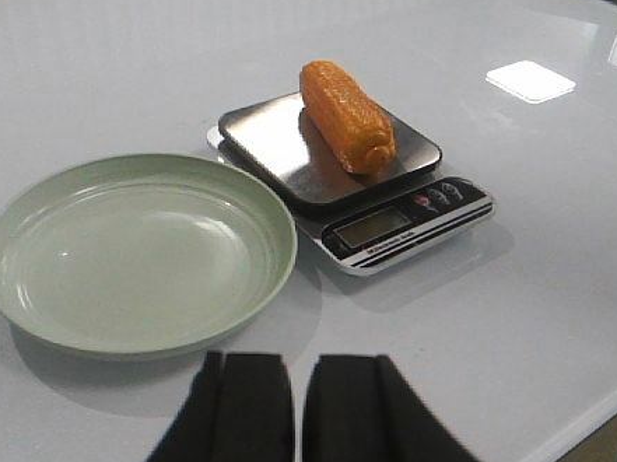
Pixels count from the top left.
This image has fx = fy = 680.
How far away from the viewer does the spot at pixel (x=467, y=408) sit (cm)? The depth of the spot at pixel (x=467, y=408) is 39.4 cm.
Calculate the distance from the spot at pixel (x=149, y=321) to the spot at pixel (x=574, y=322). (in cm) Measured in 3D, the distance from the spot at pixel (x=149, y=321) to the spot at pixel (x=574, y=322) is 27.4 cm.
Estimate how far from the lens the spot at pixel (x=574, y=322) is. (in cm) Measured from the camera, the spot at pixel (x=574, y=322) is 45.3 cm away.
Estimate the distance between the camera and the spot at pixel (x=14, y=7). (in cm) The picture puts the spot at pixel (x=14, y=7) at a depth of 78.7 cm.
The spot at pixel (x=196, y=291) is how far from the camera (cm)? From where the picture was taken, the spot at pixel (x=196, y=291) is about 43.7 cm away.
In this picture, how far from the camera is the spot at pixel (x=529, y=132) (cm)? The estimated depth of the spot at pixel (x=529, y=132) from the camera is 64.2 cm.
Distance, the spot at pixel (x=196, y=291) to the spot at pixel (x=467, y=408) (cm)? The Euclidean distance from the spot at pixel (x=196, y=291) to the spot at pixel (x=467, y=408) measures 18.0 cm.
